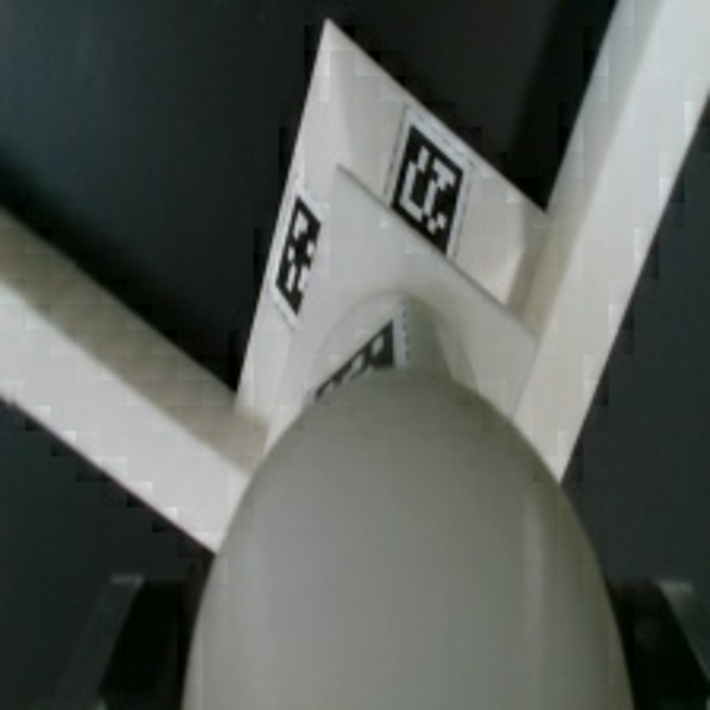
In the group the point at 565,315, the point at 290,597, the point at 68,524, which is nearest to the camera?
the point at 290,597

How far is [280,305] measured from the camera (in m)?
0.17

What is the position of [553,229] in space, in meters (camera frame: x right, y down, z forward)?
(0.065, -0.023, 0.168)

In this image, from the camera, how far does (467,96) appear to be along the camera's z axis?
174mm

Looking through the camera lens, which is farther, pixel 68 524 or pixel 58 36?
pixel 68 524

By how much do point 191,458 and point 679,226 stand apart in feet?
0.58

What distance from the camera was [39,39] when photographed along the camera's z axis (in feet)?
0.57

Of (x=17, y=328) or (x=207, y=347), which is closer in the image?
(x=17, y=328)

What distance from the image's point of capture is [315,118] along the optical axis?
165 mm

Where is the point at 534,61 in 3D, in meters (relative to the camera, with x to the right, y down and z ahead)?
(0.059, -0.055, 0.172)

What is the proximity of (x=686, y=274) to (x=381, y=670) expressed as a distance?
0.17 meters

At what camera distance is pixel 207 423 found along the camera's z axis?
175 millimetres

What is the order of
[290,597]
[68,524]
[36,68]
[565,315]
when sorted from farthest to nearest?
1. [68,524]
2. [36,68]
3. [565,315]
4. [290,597]

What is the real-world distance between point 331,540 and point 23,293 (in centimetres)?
14.4

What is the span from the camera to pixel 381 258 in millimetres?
120

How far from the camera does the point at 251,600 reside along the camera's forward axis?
0.07 metres

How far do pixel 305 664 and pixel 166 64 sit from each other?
0.15 meters

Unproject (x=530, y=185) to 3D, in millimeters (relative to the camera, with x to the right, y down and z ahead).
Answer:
(61, -33, 179)

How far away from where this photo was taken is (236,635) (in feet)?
0.22

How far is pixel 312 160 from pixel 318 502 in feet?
0.36

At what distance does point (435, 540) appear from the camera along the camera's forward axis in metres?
0.06

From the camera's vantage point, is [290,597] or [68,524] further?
[68,524]

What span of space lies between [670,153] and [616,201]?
16 millimetres
